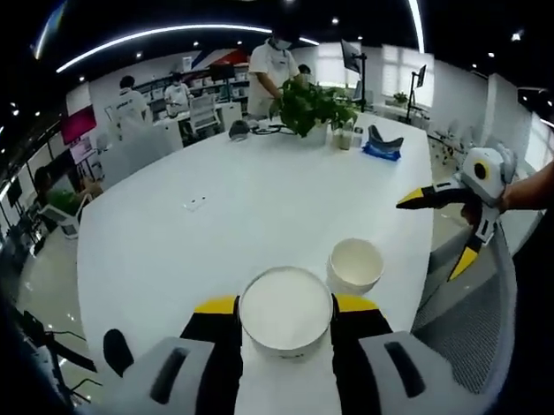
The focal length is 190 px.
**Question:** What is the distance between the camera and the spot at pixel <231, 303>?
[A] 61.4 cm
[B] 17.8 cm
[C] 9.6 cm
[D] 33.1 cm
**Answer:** C

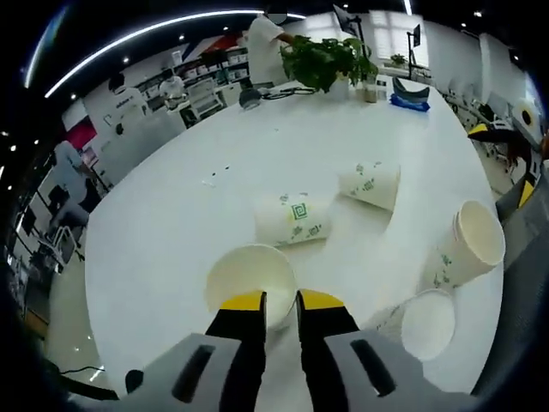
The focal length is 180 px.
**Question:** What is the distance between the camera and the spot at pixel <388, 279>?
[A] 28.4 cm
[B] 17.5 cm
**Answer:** B

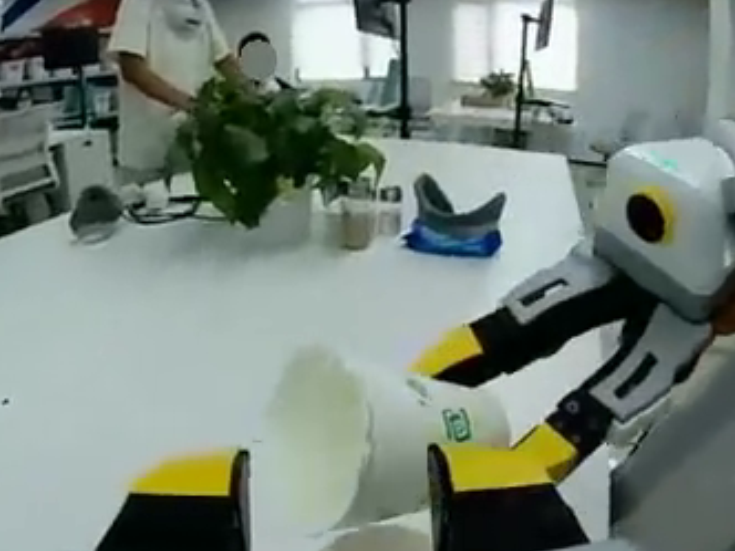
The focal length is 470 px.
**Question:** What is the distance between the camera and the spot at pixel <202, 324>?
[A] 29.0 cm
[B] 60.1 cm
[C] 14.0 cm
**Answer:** B

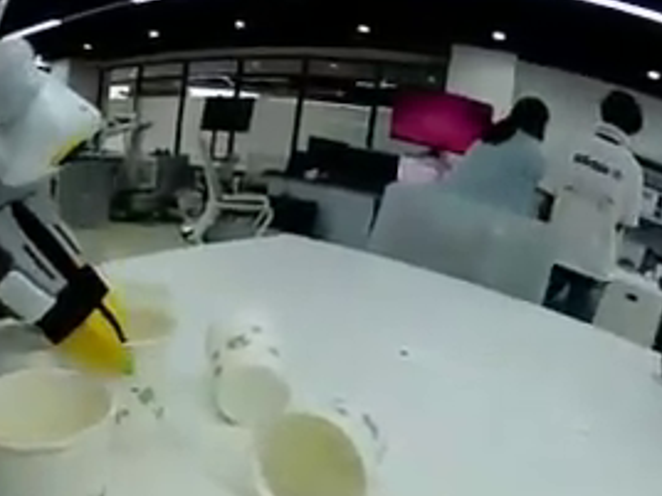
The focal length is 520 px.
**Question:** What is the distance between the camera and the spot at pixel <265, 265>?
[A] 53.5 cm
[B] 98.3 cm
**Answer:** B

